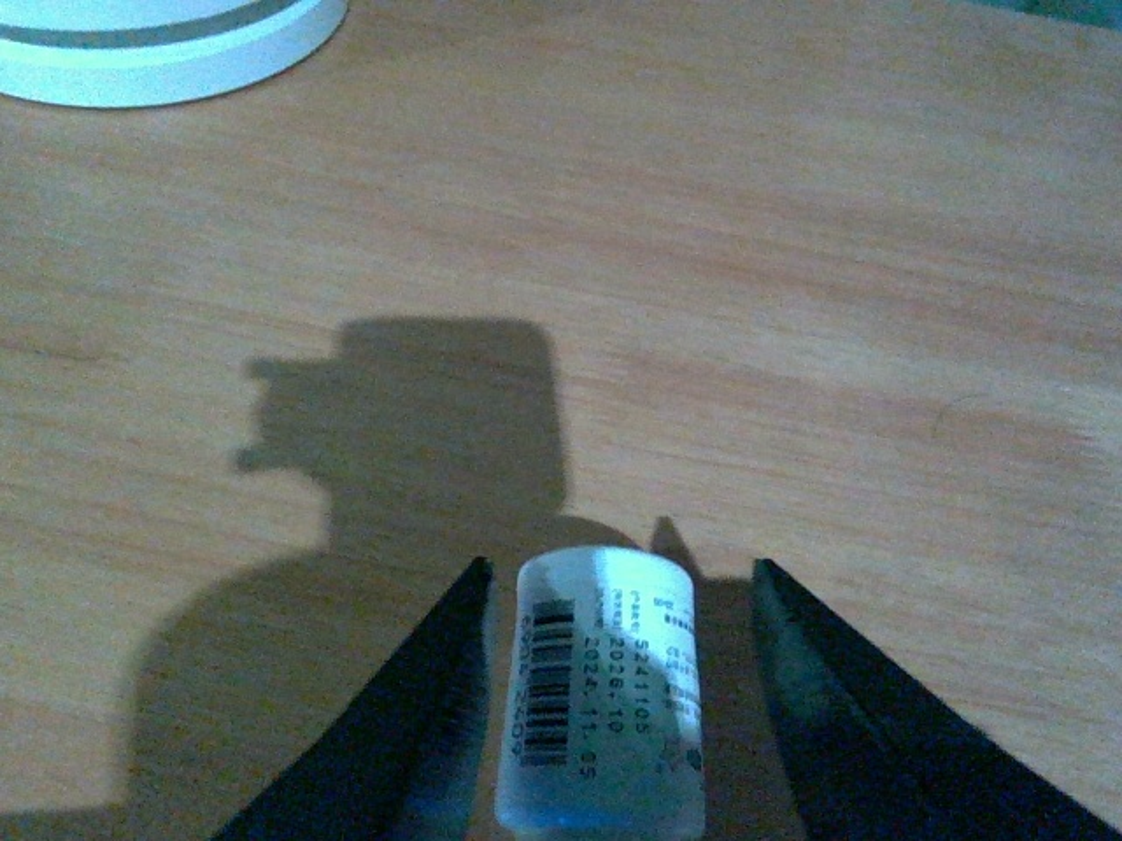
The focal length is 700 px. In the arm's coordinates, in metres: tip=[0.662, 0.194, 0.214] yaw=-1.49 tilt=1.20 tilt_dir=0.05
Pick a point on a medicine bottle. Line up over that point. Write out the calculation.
Medicine bottle: pixel (600, 703)
Going straight down, the gripper lands at: (616, 585)
Offset right in the image ≈ -0.002 m
Offset up in the image ≈ -0.017 m
Image right, in the arm's axes = (cos(yaw), sin(yaw)) = (cos(-1.49), sin(-1.49)) = (0.081, -0.997)
Image up, in the arm's axes = (-sin(yaw), cos(yaw)) = (0.997, 0.081)
Move = offset right × image right + offset up × image up = -0.002 × (0.081, -0.997) + (-0.017) × (0.997, 0.081) = (-0.017, 0.001) m
Target = tip + move = (0.662, 0.194) + (-0.017, 0.001) = (0.645, 0.195) m
Distance to move = √((-0.017)² + 0.001²) = 0.017 m
Lined up before the move (within 0.02 m)? 0.017 < 0.02, so yes
